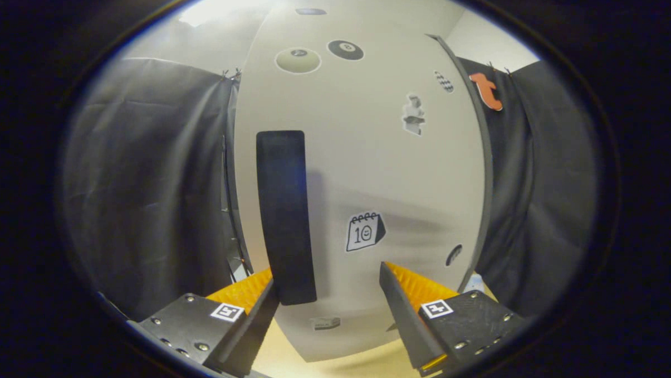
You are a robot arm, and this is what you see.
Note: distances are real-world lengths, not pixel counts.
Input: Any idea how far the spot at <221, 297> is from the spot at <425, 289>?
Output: It's about 5.2 inches.
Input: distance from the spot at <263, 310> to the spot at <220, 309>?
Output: Approximately 1.1 inches.
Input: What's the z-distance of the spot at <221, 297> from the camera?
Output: I'd estimate 3.0 inches.
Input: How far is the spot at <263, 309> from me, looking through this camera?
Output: Estimated at 3.1 inches.
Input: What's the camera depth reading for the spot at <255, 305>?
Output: 3.0 inches or so.
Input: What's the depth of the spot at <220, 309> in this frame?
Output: About 2.3 inches.
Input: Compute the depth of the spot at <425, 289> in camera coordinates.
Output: Somewhere near 3.6 inches.
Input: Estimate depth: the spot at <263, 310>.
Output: The camera is 3.1 inches from the spot at <263, 310>.
